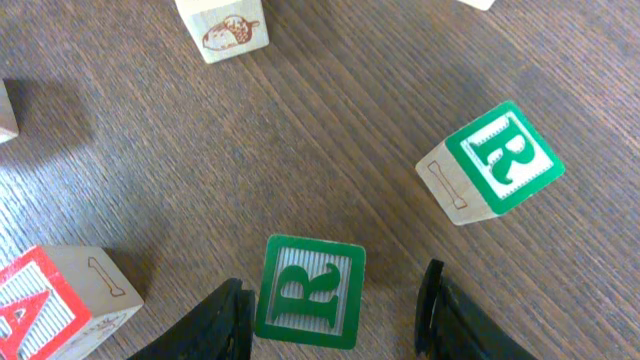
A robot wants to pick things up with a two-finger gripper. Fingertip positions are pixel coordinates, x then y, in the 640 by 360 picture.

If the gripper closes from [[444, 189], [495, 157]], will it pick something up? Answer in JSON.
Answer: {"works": false, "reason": "too_narrow"}

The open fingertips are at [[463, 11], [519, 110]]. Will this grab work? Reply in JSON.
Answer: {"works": false, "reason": "misses"}

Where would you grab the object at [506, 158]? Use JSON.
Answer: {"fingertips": [[447, 95], [492, 257]]}

